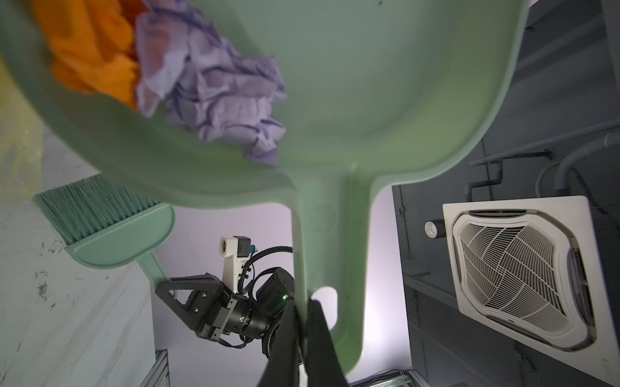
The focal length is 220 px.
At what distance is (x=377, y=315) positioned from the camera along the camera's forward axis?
89.8 cm

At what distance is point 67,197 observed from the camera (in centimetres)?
25.6

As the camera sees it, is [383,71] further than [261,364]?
No

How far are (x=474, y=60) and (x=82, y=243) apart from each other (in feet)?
1.300

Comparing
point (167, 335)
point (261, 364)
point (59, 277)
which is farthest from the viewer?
point (261, 364)

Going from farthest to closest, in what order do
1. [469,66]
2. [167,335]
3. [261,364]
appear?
1. [261,364]
2. [167,335]
3. [469,66]

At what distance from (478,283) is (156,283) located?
2.234 m

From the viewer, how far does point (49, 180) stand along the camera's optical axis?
393 mm

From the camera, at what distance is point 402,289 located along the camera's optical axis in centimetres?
92.3

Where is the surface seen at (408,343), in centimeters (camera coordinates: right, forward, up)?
(43.7, 92.0, -60.5)

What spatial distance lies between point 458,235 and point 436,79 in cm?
226.9

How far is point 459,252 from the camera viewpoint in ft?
6.252

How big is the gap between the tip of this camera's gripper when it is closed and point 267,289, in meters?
0.336

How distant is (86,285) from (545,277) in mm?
2098

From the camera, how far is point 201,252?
2.663ft

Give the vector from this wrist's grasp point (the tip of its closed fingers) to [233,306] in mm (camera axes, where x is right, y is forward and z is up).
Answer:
(-111, 251, -121)

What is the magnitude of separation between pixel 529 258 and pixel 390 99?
193.9 centimetres

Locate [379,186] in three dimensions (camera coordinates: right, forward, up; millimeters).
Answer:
(26, 76, 1)

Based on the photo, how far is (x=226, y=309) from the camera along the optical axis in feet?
1.109

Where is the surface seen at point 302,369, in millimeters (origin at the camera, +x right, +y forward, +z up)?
(-1, 85, -66)

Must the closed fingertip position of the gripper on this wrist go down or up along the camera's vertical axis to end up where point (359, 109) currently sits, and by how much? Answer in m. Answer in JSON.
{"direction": "up", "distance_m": 0.084}

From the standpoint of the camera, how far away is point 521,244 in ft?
4.641

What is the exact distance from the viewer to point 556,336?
1.278 metres

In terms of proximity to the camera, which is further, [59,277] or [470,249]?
[470,249]

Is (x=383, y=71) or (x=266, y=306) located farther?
(x=266, y=306)

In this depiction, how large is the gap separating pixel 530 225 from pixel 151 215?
1946 millimetres

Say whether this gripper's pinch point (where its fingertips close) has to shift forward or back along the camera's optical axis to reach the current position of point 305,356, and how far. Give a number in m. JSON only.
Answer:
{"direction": "back", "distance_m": 0.017}
